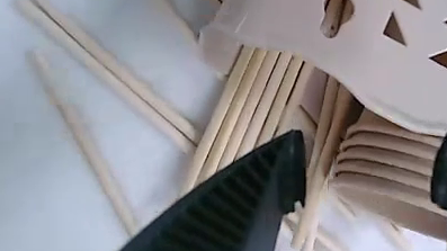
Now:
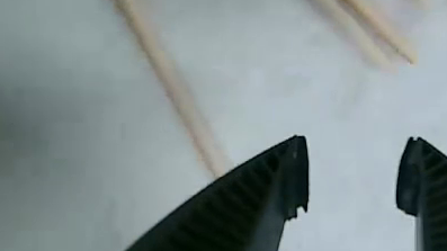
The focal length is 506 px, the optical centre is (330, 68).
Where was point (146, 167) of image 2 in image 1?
out of view
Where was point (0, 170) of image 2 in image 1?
out of view
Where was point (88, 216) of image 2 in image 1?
out of view
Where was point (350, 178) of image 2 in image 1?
out of view
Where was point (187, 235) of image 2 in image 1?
on the gripper
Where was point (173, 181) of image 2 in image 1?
out of view
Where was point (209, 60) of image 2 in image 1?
out of view
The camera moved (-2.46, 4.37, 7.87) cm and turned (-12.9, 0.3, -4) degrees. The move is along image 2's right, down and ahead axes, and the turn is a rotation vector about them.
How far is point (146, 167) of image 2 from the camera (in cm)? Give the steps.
Same point in image 1: out of view, so can't triangulate
Estimated depth ≈ 17.5 cm
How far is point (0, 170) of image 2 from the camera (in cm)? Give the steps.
Same point in image 1: out of view, so can't triangulate
Estimated depth ≈ 16.5 cm
